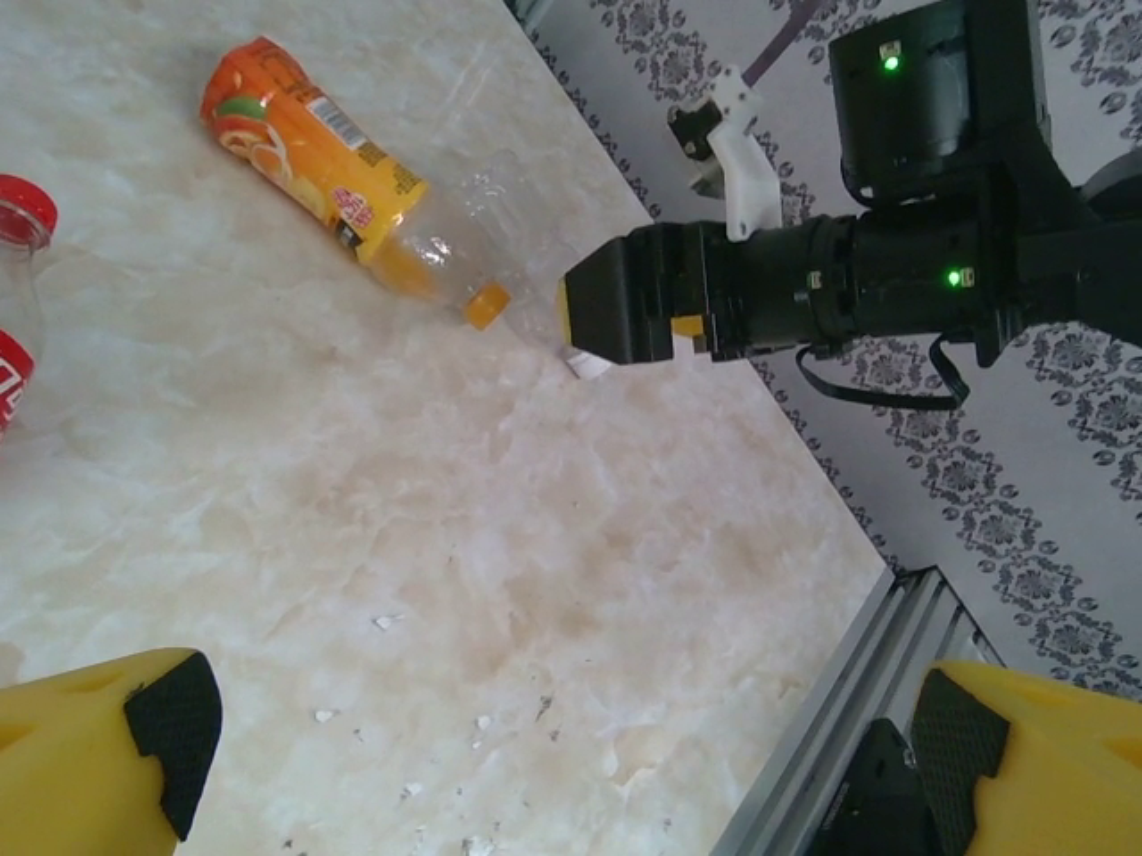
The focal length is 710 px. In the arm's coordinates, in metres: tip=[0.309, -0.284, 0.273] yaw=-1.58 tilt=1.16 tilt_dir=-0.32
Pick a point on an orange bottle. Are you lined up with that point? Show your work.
Orange bottle: pixel (313, 150)
Spot straight below the gripper: (177, 826)
Error right in the picture ≈ -0.038 m (as if seen from straight overhead; perspective puts the point's pixel right of the landing spot)
Error up in the picture ≈ 0.325 m
Picture right, in the arm's axes = (cos(yaw), sin(yaw)) = (cos(-1.58), sin(-1.58)) = (-0.009, -1.000)
Picture up, in the arm's axes = (-sin(yaw), cos(yaw)) = (1.000, -0.009)
Move = error right * picture right + error up * picture up = -0.038 * (-0.009, -1.000) + 0.325 * (1.000, -0.009) = (0.325, 0.035) m
Goal = tip + move = (0.309, -0.284) + (0.325, 0.035) = (0.634, -0.249) m
Distance to move = sqrt(0.325^2 + 0.035^2) = 0.327 m
Lined up (within 0.02 m)? 0.327 >= 0.02, so no
